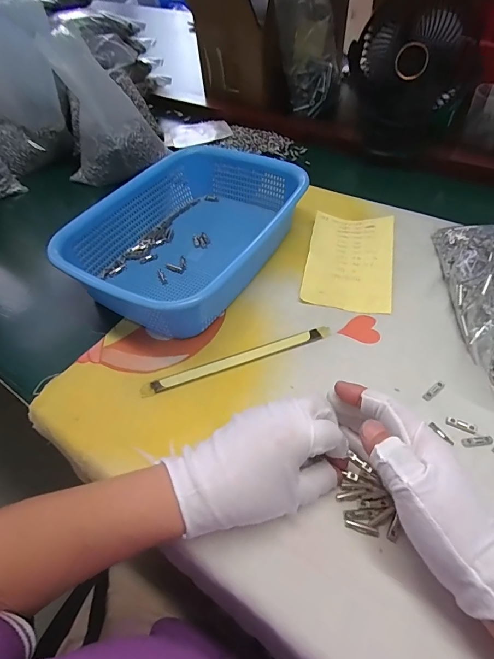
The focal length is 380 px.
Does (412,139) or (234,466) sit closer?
(234,466)

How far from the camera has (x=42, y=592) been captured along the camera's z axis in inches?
10.00

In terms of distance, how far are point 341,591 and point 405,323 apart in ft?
0.818

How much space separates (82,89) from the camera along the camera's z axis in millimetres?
506

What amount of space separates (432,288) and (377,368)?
13.1 centimetres

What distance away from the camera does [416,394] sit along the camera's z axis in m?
0.341

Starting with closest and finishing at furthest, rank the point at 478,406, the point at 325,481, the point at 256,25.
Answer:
the point at 325,481 < the point at 478,406 < the point at 256,25

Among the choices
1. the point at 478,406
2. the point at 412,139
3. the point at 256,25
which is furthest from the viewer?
the point at 256,25

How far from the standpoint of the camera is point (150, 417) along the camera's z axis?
0.348 meters

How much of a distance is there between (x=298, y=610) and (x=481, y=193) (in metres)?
0.793

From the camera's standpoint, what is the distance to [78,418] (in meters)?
0.344

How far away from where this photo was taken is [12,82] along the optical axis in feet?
2.022

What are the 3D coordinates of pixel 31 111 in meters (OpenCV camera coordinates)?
(-0.344, -0.349, 0.601)

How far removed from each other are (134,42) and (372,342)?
799mm

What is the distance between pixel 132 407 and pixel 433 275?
0.357 m

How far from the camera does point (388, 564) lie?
260 millimetres

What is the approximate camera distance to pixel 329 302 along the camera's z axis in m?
0.420

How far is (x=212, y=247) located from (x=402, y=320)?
0.824ft

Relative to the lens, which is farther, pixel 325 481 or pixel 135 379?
pixel 135 379

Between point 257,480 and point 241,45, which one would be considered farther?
point 241,45

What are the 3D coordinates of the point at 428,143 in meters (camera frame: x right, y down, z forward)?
(0.279, -0.287, 0.580)

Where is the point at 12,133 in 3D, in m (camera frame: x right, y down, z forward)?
(-0.378, -0.317, 0.607)

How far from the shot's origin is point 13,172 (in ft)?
2.045
